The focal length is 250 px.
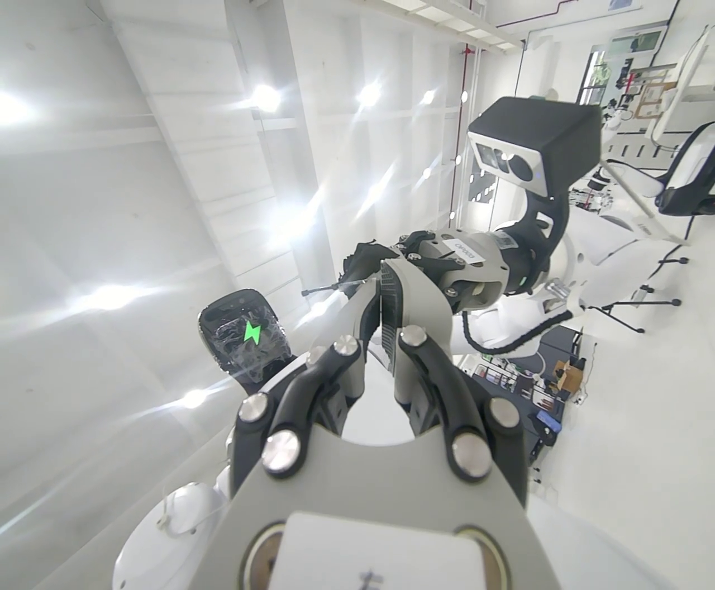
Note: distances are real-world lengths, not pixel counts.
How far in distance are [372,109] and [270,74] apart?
220.9cm

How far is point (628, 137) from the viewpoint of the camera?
2.253 metres

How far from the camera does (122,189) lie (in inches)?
141.86

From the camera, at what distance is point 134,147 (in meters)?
3.618

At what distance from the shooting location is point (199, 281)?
4.483 meters

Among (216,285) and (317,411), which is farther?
(216,285)

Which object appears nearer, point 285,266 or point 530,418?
point 530,418

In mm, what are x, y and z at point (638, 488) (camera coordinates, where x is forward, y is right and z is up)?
(1686, 1772, -1446)

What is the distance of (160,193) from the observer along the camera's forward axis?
3.905 metres

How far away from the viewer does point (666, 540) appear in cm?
127.1

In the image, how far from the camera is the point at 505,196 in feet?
26.634

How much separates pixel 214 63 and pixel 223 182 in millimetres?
1776

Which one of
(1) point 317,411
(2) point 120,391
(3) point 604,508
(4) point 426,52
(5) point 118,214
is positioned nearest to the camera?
(1) point 317,411

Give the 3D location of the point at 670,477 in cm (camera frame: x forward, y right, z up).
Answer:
(143.6, 170.0, -118.0)

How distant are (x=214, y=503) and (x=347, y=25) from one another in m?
7.138

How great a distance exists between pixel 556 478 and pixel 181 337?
242.47 inches

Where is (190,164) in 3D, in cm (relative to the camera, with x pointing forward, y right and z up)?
(403.5, -305.2, 180.6)

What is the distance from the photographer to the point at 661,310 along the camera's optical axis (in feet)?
7.426

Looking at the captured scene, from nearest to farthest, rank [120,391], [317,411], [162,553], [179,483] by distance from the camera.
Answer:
1. [317,411]
2. [162,553]
3. [120,391]
4. [179,483]

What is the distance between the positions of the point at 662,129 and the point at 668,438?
212.6 centimetres

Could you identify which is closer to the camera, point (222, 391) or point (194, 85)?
point (194, 85)

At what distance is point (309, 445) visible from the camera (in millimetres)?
60

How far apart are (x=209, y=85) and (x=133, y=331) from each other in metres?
4.083
